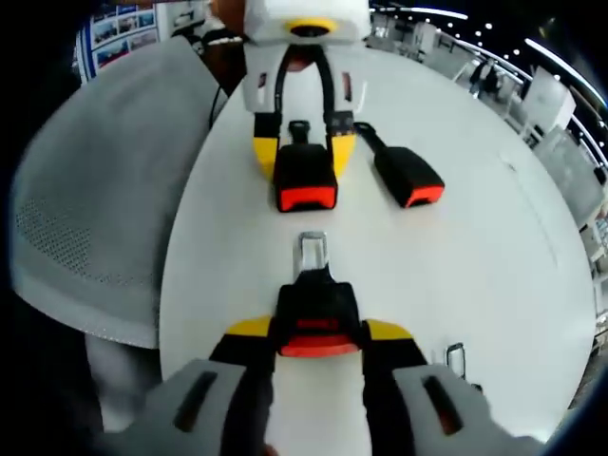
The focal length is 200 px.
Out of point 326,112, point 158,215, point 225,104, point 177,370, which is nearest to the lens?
point 177,370

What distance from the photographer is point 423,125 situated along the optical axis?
0.277 meters

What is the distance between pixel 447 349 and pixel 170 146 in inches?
13.95

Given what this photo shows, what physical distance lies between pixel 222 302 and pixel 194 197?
0.113 m

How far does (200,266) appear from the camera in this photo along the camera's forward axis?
0.141 meters

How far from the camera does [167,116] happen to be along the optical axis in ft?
0.598

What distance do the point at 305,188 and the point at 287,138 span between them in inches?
4.56

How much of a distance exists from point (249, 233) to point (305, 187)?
0.190 feet

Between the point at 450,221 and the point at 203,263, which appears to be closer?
the point at 203,263

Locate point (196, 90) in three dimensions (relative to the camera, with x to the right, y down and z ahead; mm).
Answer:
(-194, -239, 235)

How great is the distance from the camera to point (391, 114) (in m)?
0.286

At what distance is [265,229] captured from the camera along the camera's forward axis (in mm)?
160

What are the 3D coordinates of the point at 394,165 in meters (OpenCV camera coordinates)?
(0.079, -0.063, 0.172)

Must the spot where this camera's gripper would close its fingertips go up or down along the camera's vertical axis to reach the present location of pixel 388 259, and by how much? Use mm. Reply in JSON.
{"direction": "up", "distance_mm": 40}

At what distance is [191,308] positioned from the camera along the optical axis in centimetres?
12.4

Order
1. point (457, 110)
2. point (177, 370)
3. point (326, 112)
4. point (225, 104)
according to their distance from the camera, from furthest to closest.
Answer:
point (457, 110) > point (225, 104) > point (326, 112) > point (177, 370)

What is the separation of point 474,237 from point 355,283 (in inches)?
5.87

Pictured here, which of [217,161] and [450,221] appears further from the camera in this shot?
[217,161]

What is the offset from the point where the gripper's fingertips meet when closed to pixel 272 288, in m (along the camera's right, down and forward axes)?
(-0.031, -0.022, 0.011)

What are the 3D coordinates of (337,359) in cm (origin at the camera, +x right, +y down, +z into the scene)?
(1.7, 8.3, 11.2)

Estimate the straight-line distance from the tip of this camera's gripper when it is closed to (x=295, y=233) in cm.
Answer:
7.2

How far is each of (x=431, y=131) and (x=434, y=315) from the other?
11.86 inches

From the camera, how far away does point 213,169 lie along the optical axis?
0.197 metres

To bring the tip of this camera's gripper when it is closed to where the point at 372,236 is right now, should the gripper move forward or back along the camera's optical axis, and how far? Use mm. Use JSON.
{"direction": "forward", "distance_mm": 35}

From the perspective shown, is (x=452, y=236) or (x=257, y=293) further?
(x=452, y=236)

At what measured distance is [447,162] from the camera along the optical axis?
225 millimetres

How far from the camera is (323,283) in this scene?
4.93 inches
